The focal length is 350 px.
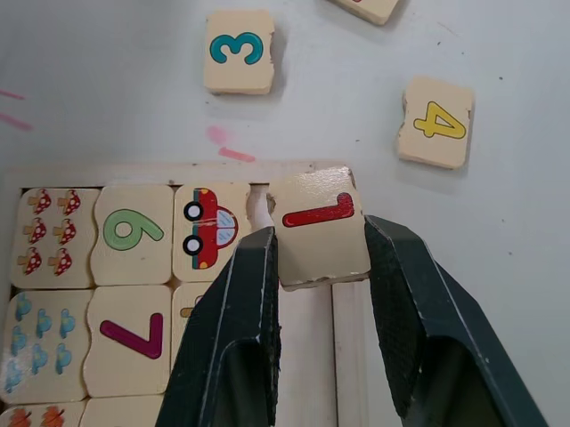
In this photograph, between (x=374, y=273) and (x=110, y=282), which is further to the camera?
(x=110, y=282)

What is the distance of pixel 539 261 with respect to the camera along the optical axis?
0.128 meters

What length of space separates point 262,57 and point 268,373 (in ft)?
0.386

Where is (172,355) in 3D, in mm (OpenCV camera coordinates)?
(-38, 48, 117)

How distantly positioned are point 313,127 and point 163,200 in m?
0.063

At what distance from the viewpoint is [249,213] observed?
0.414 ft

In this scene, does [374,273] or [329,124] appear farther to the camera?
[329,124]

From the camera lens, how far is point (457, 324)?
0.199 feet

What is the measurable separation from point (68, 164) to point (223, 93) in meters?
0.066

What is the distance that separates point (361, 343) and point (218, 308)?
0.237 ft

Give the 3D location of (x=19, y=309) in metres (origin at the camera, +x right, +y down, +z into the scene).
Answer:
(-0.093, 0.033, 0.120)

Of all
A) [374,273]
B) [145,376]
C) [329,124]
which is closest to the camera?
[374,273]

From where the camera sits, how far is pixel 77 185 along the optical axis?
129mm

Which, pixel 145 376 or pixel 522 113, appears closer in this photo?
pixel 145 376

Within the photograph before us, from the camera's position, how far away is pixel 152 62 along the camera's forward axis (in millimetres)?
140

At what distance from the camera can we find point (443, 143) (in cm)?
13.3

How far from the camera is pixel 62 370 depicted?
0.116 meters

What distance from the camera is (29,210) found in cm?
12.6

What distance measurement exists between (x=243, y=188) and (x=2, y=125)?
10.0 cm

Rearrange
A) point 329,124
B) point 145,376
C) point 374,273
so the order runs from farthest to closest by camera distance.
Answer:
point 329,124
point 145,376
point 374,273

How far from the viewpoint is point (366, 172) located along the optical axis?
13.3 cm

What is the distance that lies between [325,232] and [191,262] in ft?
0.175

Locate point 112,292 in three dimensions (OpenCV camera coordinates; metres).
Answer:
(-0.060, 0.028, 0.121)
